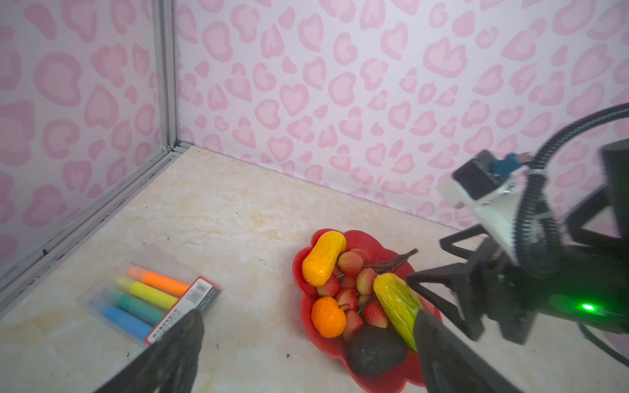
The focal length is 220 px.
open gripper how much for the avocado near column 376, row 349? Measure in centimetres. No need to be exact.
~7 centimetres
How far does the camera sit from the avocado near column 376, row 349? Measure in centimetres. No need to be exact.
~28 centimetres
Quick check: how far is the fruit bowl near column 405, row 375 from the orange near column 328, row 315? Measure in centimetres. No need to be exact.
~12 centimetres
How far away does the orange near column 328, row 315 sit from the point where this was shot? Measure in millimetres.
~304 millimetres
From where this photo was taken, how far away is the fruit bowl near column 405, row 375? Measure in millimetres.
~281 millimetres
